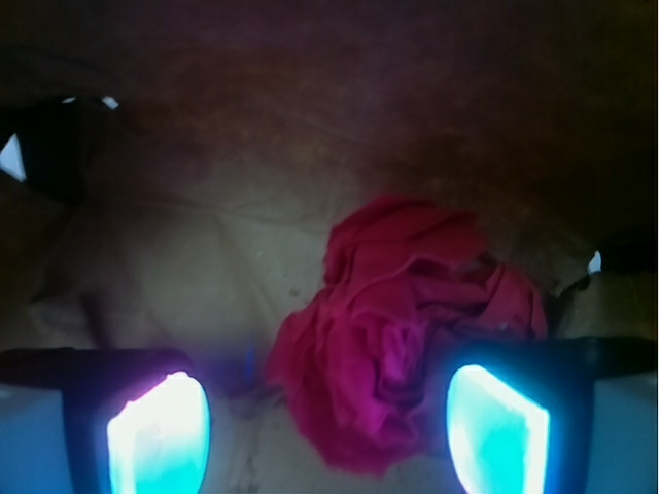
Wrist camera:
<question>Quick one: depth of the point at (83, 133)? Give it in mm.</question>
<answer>Close to 93 millimeters.</answer>
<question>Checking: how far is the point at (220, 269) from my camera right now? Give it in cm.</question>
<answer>I'd say 10.5 centimeters.</answer>
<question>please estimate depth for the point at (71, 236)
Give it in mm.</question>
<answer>The camera is 100 millimeters from the point at (71, 236).</answer>
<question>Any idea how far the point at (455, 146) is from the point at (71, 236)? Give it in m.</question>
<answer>Just about 0.113 meters.</answer>
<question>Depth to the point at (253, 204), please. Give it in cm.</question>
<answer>Estimated at 10.7 centimeters.</answer>
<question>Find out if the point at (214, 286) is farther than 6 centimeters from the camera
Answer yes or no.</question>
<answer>Yes.</answer>
